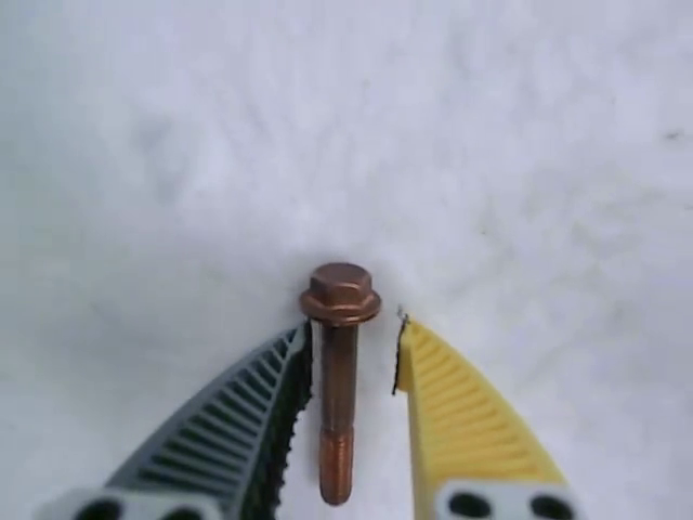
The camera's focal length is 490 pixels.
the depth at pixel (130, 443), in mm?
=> around 143 millimeters
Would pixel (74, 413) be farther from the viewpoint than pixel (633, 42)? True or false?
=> true
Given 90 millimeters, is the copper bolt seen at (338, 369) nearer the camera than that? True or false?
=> false
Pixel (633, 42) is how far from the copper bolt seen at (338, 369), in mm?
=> around 97 millimeters
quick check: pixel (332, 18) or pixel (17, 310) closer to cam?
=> pixel (332, 18)
